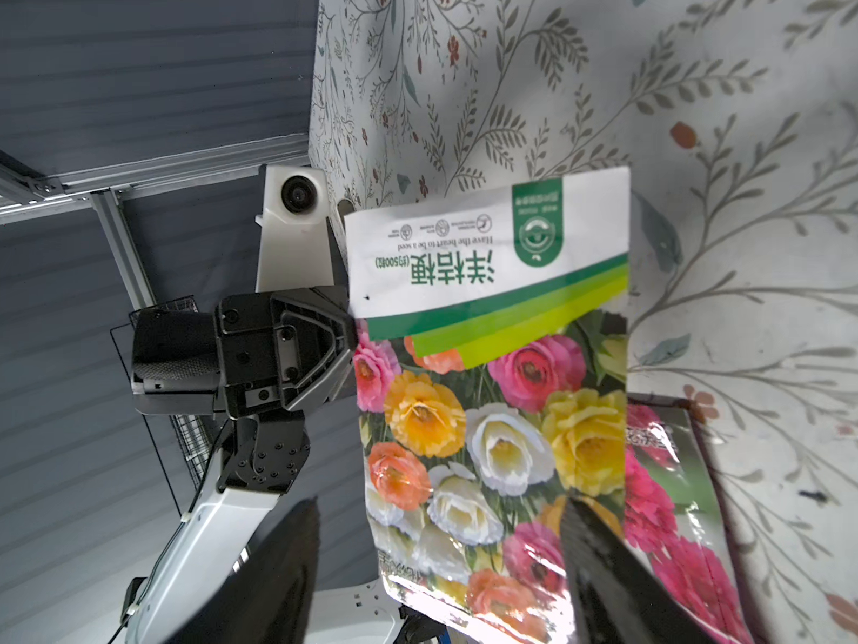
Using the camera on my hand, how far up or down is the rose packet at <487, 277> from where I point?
up 4.4 centimetres
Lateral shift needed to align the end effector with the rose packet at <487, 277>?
right 1.3 centimetres
